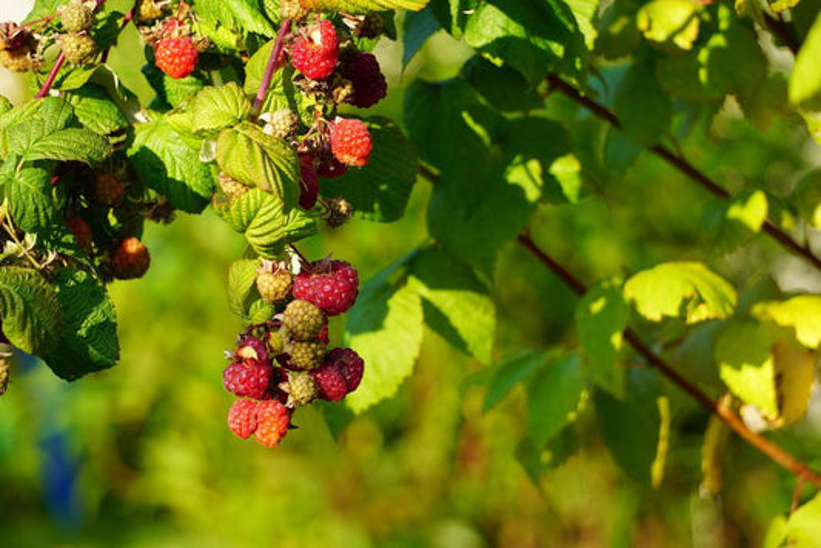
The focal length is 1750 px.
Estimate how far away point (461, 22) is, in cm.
65.3
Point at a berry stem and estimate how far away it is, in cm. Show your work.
Location: (270, 70)
Edge pixels: (251, 120), (288, 19)
Size in the image = sqrt((288 - 251)^2 + (120 - 19)^2) = 108 px
Physical size ≈ 3.3 cm
Depth = focal length * physical size / size in the image = 1750 * 3.3 / 108 = 53.5 cm
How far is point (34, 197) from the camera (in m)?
0.536
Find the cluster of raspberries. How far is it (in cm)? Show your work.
Location: (291, 350)
Edge pixels: (254, 437), (331, 260)
Size in the image = sqrt((331 - 254)^2 + (437 - 260)^2) = 193 px
Physical size ≈ 5.8 cm
Depth = focal length * physical size / size in the image = 1750 * 5.8 / 193 = 52.6 cm
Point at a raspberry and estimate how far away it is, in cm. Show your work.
Location: (328, 285)
Edge pixels: (294, 284), (358, 288)
Size in the image = sqrt((358 - 294)^2 + (288 - 284)^2) = 64 px
Physical size ≈ 1.9 cm
Depth = focal length * physical size / size in the image = 1750 * 1.9 / 64 = 52.0 cm
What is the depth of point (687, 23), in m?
0.766
